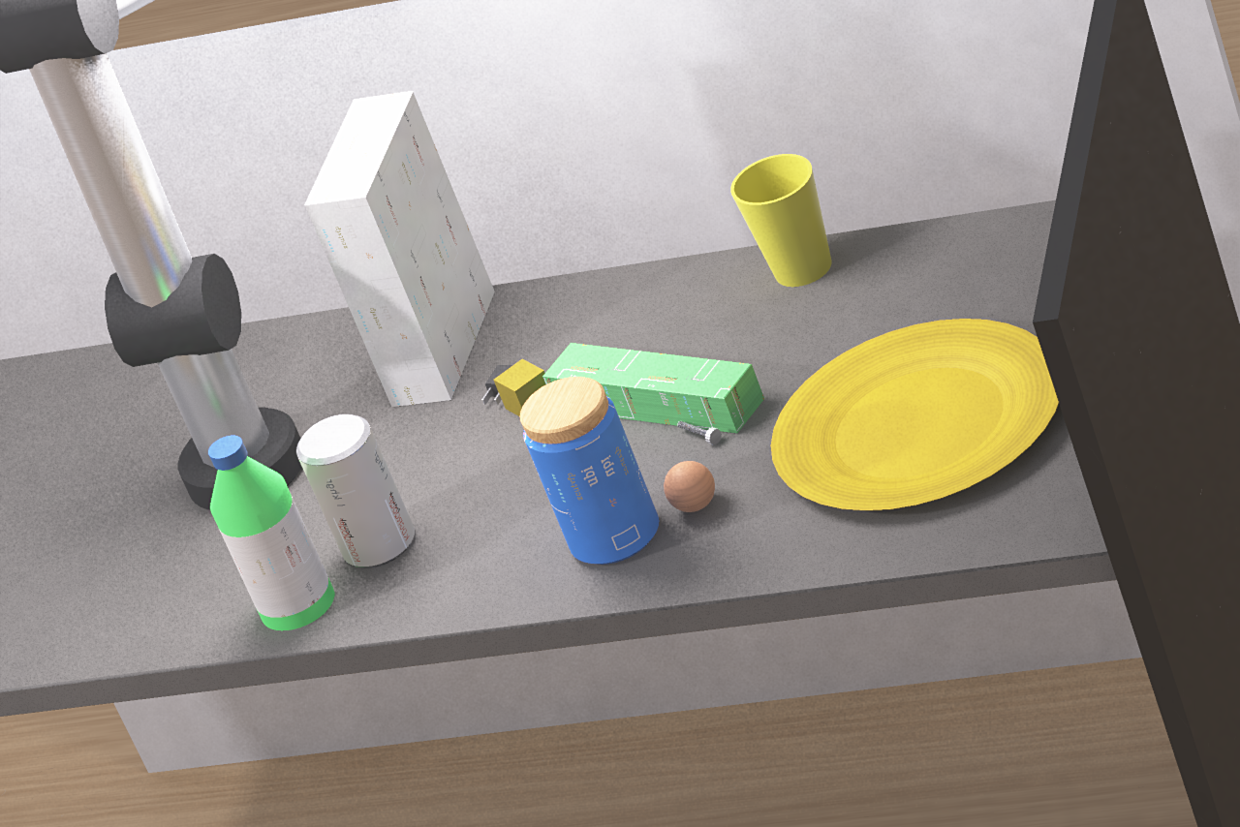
depth to the box at (x=666, y=385): 394 cm.
est. distance the can at (x=356, y=491) to pixel (x=363, y=525): 4 cm.
the can at (x=356, y=491) distance from viewpoint: 388 cm.
the bottle at (x=267, y=539) camera depth: 385 cm.
